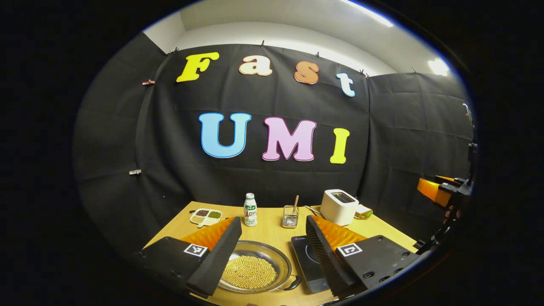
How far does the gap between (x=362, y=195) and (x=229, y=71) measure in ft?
5.51

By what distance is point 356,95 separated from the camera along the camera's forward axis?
3.277 ft

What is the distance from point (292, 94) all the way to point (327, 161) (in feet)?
2.08

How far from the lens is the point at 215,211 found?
0.67 meters

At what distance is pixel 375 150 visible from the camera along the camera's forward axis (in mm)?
1034

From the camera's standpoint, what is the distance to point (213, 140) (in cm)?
83.3

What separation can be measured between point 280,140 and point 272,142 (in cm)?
5.4

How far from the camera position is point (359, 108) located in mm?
1002

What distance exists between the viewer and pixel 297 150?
93.4 centimetres

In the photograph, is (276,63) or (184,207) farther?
(276,63)

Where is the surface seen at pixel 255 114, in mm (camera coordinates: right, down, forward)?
(-116, -320, 888)

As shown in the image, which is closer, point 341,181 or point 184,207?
point 184,207

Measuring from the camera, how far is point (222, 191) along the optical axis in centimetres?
85.6

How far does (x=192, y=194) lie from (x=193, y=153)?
0.33 meters

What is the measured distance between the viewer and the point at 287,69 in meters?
0.91

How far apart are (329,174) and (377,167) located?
1.878 feet

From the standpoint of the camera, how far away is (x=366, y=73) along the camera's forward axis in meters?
1.04

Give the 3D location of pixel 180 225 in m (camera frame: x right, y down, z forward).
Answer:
(-0.457, 0.393, 0.480)

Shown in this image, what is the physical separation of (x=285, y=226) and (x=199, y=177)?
2.125ft

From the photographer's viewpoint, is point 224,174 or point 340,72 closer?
point 224,174

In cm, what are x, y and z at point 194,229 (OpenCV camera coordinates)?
(-37.1, 40.0, 48.4)
